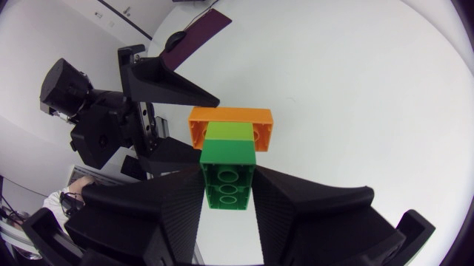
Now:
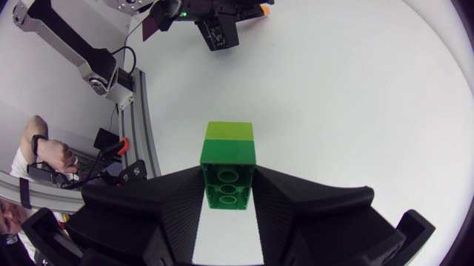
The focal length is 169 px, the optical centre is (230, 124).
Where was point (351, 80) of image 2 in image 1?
[368, 138]
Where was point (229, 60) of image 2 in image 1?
hidden
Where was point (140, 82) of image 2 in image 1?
[163, 132]
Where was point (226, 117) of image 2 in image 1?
hidden
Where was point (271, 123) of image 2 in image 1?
hidden
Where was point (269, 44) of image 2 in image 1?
[286, 99]
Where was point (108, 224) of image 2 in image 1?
on the gripper
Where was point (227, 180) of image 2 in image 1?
on the gripper
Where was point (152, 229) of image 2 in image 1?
on the gripper
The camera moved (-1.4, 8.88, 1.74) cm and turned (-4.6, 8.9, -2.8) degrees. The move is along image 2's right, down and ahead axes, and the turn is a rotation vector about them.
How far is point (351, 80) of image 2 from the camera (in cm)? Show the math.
Same point in image 1: (368, 138)
Lens distortion: too large to triangulate
Estimated depth ~ 22.4 cm
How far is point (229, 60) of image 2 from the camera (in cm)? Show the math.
Same point in image 1: hidden, so can't triangulate
Estimated depth ~ 32.6 cm
